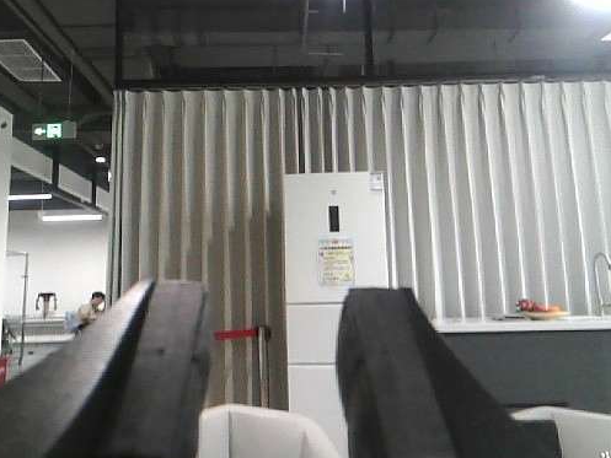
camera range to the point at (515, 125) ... 178.3 in
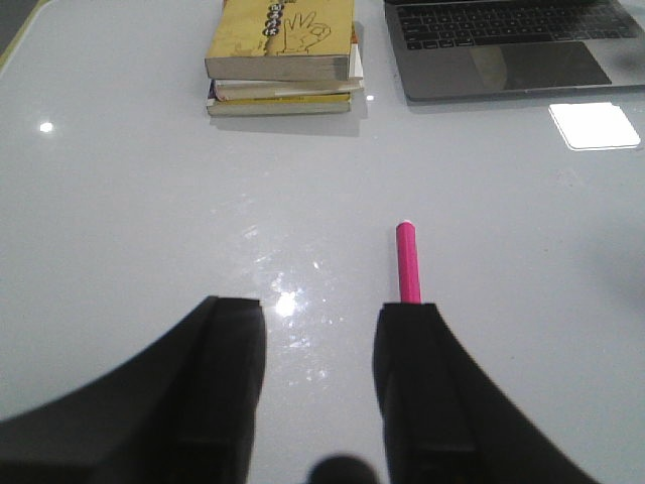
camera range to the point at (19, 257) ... 16.6 in
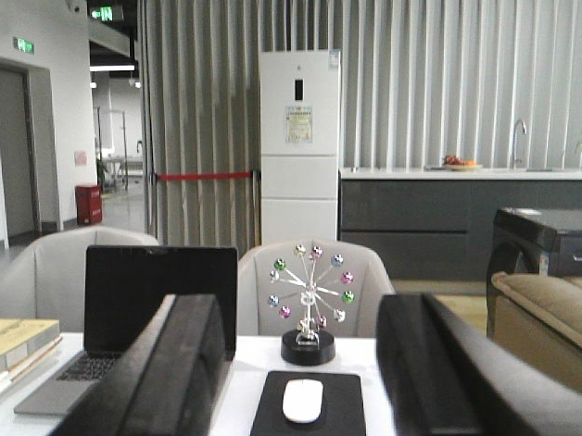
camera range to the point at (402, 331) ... 3.9 in
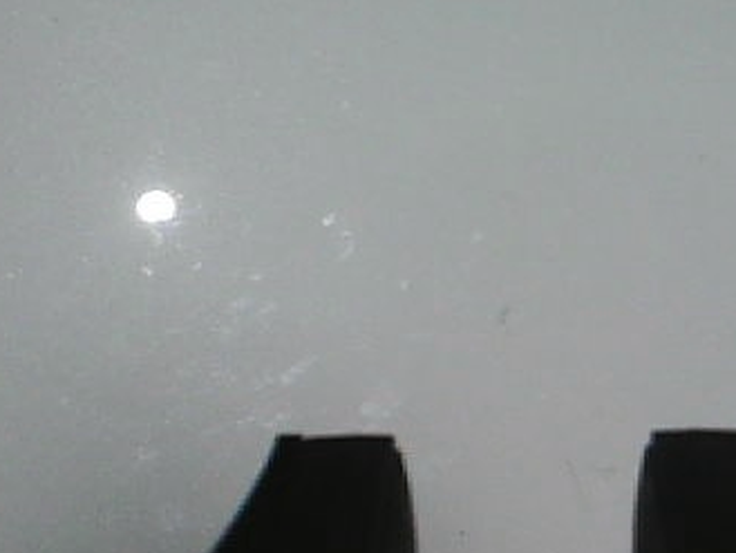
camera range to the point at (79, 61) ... 16.1 in
